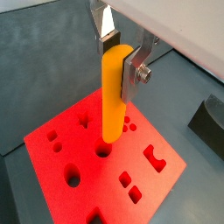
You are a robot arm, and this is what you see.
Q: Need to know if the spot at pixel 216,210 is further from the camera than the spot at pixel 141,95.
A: no
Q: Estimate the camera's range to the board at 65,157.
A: 25.6 centimeters
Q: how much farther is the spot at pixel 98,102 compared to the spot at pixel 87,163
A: 7.6 centimeters
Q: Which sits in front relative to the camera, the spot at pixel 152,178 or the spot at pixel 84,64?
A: the spot at pixel 152,178
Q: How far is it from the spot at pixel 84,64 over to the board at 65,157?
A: 20.8 centimeters
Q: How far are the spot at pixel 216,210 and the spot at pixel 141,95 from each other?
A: 26.7 centimeters
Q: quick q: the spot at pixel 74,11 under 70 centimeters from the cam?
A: yes
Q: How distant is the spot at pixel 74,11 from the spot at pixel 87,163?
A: 29.7 centimeters
